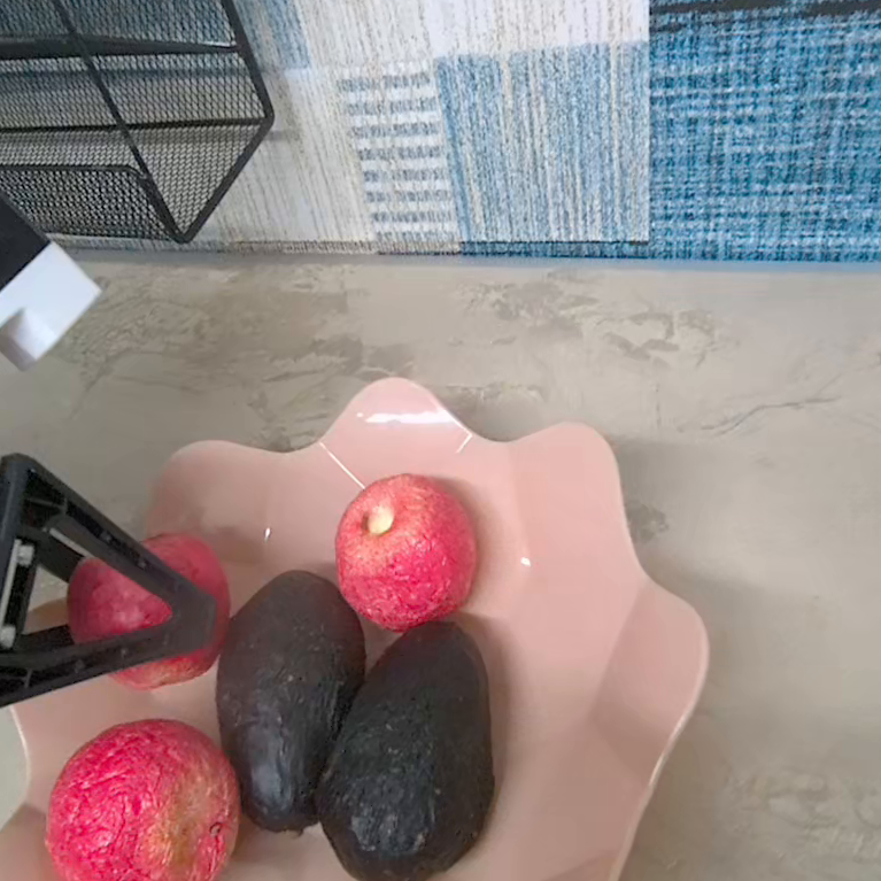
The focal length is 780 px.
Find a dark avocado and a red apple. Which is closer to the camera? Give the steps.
Dark avocado: at (409, 785), depth ≈ 23.8 cm
Red apple: at (401, 531), depth ≈ 28.9 cm
Compare the depths: 23.8 < 28.9
Closer to the camera: dark avocado
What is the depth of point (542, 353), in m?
0.441
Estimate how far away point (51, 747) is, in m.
0.281
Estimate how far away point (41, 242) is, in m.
0.244
